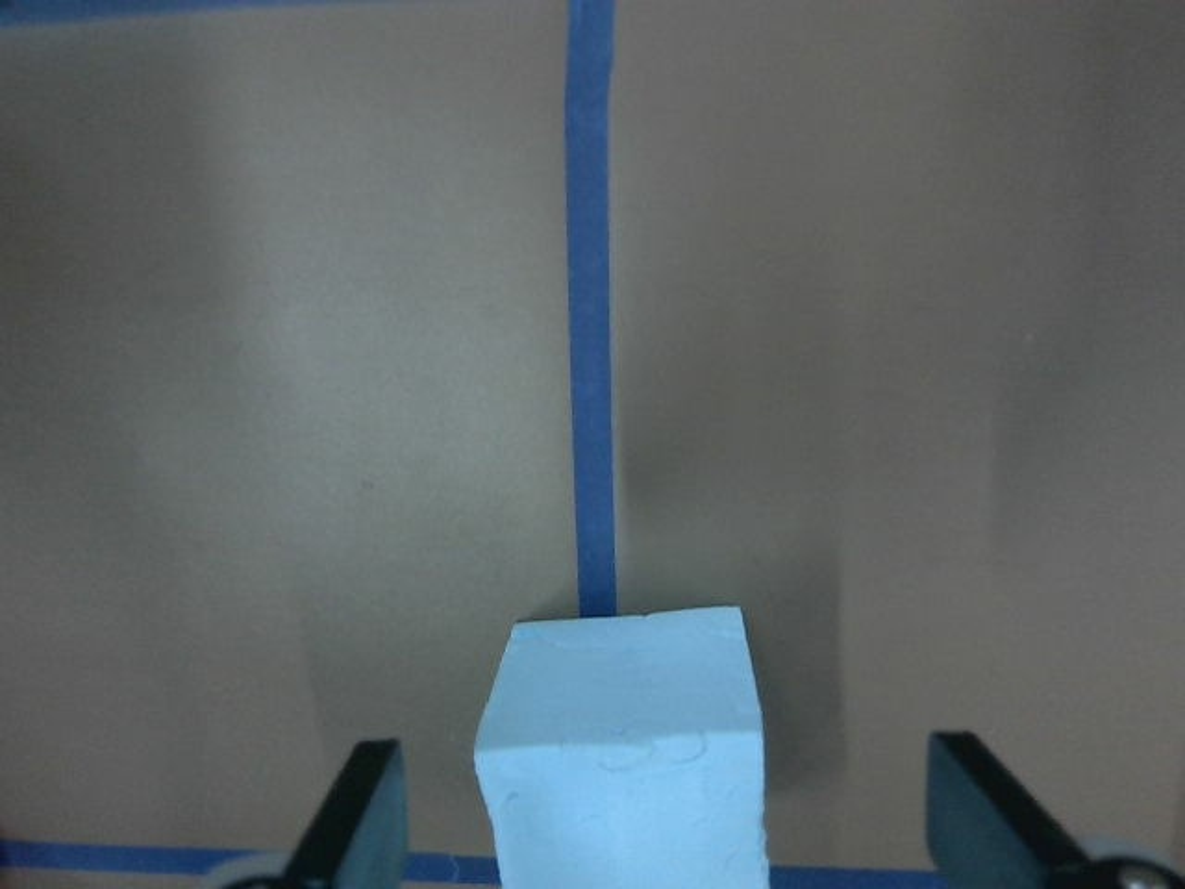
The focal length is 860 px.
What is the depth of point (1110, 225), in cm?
19.7
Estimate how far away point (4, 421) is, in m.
0.23
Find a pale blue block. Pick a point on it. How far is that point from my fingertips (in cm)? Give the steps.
Where the fingertips would meet: pixel (661, 760), depth ~ 16.0 cm
Pale blue block: pixel (619, 758), depth ~ 18.2 cm
Ahead = object depth - fingertip depth = 18.2 - 16.0 = 2.2 cm
Right of the fingertips ~ -0.7 cm
Down from the fingertips ~ 0.8 cm
Total distance = sqrt(ahead**2 + right**2 + down**2) = sqrt(2.2**2 + (-0.7)**2 + 0.8**2) = 2.4 cm
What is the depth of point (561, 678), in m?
0.21
